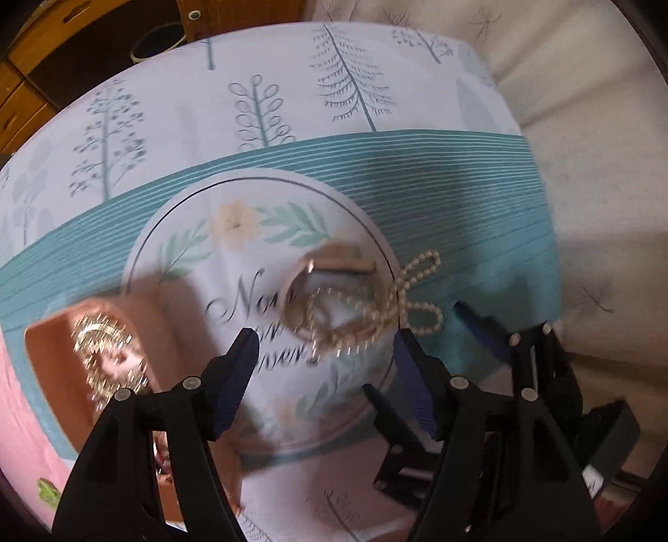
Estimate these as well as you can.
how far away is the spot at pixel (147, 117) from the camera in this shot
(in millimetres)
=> It's about 141 mm away.
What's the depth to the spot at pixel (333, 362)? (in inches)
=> It's roughly 6.5 in from the lens.
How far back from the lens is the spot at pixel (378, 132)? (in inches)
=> About 7.0 in.
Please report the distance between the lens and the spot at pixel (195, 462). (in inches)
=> Around 1.8 in.
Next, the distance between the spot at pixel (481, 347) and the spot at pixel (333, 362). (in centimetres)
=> I'd say 13.9 cm.
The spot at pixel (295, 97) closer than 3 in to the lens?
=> no
